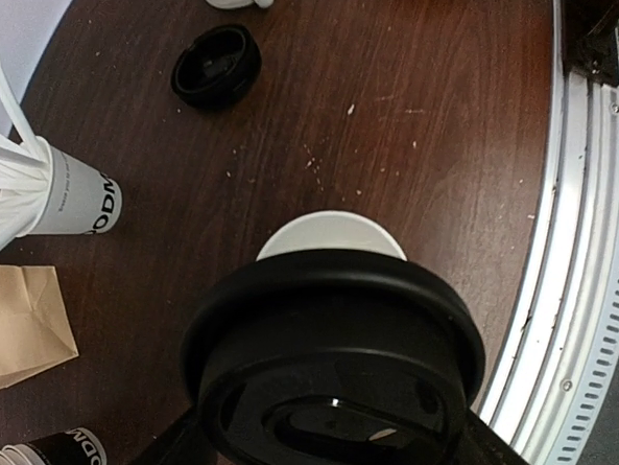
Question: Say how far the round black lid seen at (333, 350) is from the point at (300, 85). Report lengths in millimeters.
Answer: 297 mm

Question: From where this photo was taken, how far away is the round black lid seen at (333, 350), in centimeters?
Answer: 6.2 cm

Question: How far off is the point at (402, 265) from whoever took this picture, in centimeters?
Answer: 7.2 cm

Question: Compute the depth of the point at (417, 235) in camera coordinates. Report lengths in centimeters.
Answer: 27.8 cm

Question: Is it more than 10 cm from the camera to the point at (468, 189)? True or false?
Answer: True

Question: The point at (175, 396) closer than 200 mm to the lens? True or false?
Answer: False

